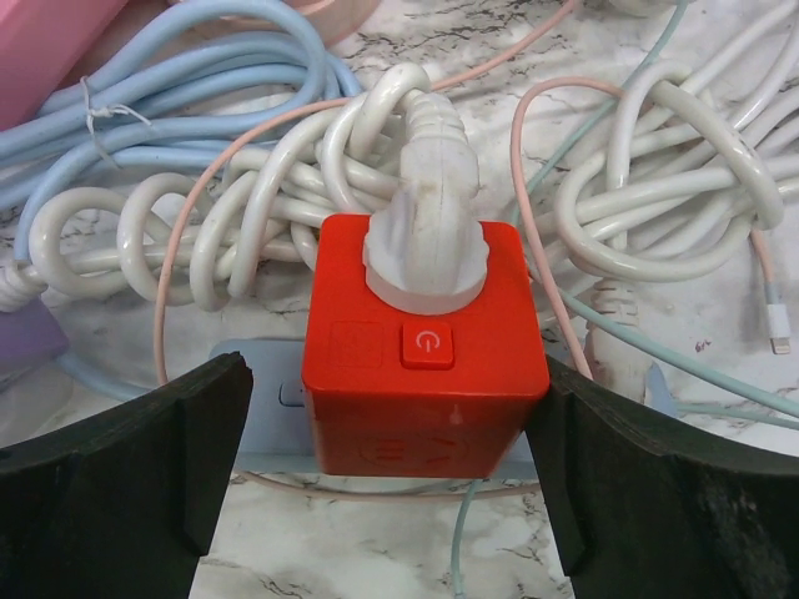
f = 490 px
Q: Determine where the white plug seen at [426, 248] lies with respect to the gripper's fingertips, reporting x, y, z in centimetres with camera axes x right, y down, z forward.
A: (1.1, -3.1, -4.1)
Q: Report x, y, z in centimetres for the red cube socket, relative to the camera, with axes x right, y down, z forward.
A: (0.3, 2.1, 11.0)
